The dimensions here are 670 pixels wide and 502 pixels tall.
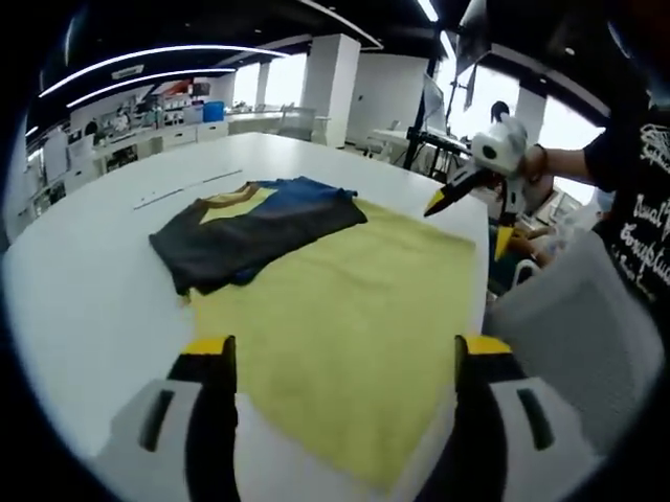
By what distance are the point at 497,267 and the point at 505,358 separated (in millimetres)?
894

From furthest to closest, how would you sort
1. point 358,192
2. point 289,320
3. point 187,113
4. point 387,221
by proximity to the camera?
1. point 187,113
2. point 358,192
3. point 387,221
4. point 289,320

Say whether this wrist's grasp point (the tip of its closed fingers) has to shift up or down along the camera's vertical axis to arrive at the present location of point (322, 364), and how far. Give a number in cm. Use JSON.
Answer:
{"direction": "down", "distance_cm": 4.2}

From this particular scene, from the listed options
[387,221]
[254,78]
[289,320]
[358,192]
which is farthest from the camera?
[254,78]

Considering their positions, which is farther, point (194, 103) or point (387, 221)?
point (194, 103)

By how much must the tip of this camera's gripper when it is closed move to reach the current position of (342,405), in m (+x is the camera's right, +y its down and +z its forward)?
(0.002, 0.063, 0.003)

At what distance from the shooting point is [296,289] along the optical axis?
216mm

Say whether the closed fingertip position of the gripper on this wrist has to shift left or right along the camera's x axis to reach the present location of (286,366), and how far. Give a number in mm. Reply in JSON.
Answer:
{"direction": "left", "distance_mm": 41}

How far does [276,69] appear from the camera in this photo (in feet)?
13.400

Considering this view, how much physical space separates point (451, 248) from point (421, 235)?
0.179ft

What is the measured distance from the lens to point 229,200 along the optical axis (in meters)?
0.345

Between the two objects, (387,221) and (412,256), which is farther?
(387,221)

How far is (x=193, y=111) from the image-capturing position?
6.030 ft

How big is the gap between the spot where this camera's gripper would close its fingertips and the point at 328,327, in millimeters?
65

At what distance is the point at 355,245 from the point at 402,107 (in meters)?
4.732

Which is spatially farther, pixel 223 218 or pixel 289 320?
pixel 223 218

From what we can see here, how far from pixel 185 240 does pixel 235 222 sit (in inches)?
3.09

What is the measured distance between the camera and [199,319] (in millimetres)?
162

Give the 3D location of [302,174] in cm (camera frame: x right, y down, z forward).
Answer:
(-10.1, -17.4, 50.7)

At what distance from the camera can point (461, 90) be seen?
1278 mm

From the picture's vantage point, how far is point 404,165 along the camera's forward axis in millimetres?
928

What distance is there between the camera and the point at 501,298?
0.747ft

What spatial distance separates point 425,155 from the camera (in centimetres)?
192.7

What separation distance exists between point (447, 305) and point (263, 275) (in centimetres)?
20.6

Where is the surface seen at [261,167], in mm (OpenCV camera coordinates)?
(-214, -203, 519)

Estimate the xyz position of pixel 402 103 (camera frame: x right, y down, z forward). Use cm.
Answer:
(123.1, -299.2, 378.6)

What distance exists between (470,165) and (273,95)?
5.887 meters
